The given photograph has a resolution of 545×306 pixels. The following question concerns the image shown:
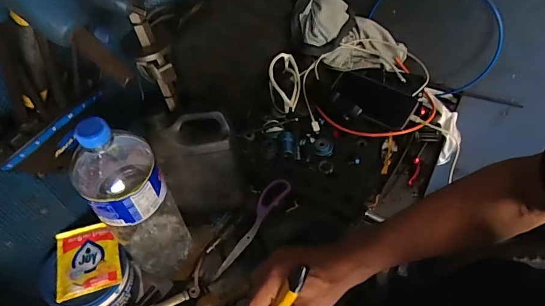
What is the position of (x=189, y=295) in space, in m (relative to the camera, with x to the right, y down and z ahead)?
(-0.121, 0.208, 0.541)

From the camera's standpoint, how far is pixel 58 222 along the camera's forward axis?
50.8 cm

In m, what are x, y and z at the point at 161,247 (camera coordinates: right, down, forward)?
(-0.177, 0.151, 0.593)

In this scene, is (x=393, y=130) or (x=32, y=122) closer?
(x=32, y=122)

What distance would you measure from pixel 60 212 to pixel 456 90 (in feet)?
2.375

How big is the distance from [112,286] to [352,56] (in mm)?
591

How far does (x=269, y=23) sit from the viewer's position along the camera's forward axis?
68.2 centimetres

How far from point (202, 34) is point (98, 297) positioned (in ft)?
1.238

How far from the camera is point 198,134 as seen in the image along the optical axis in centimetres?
53.5

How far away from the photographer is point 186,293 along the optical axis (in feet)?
1.786

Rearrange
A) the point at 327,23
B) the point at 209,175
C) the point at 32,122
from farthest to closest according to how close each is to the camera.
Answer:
the point at 327,23
the point at 209,175
the point at 32,122

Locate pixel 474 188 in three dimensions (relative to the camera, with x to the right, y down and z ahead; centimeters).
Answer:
(22.9, 4.0, 42.0)

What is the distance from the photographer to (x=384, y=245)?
1.356 feet

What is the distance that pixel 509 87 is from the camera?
713mm

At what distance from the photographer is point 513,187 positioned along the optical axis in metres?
0.412

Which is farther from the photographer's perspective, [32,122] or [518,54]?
[518,54]

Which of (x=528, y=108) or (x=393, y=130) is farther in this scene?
(x=528, y=108)

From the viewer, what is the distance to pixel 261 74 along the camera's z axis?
2.300 feet

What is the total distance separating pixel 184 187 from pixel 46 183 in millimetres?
188

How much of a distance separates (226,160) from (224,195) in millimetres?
74

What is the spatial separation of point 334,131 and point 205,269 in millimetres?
319

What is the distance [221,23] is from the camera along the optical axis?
1.900ft

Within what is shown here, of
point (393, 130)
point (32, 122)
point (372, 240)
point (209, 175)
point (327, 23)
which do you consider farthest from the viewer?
point (327, 23)
